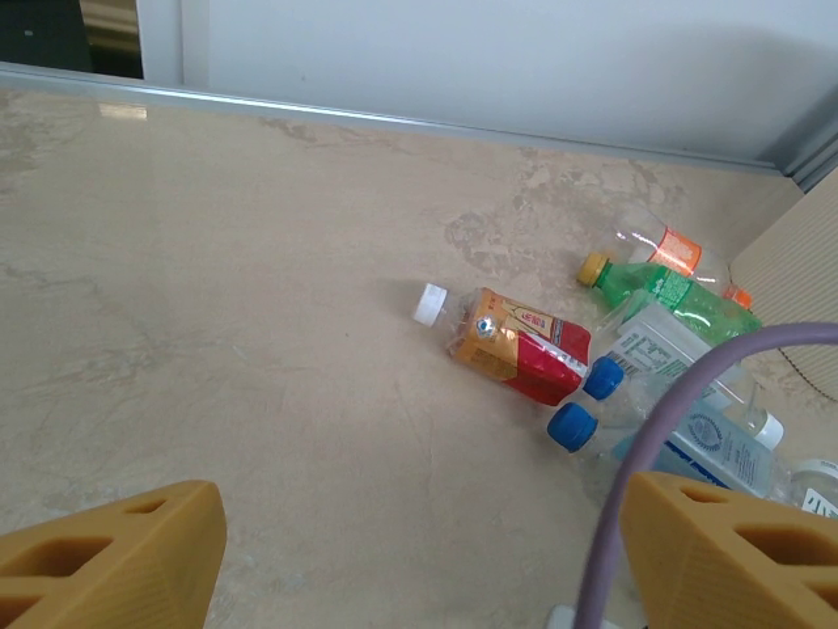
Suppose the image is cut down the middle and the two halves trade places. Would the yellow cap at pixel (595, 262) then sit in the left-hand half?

yes

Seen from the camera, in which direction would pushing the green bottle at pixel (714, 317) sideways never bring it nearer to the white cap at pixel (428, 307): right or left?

right

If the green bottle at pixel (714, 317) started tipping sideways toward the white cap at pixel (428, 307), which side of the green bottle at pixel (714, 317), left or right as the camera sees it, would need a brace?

left

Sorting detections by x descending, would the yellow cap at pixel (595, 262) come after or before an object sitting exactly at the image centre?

before

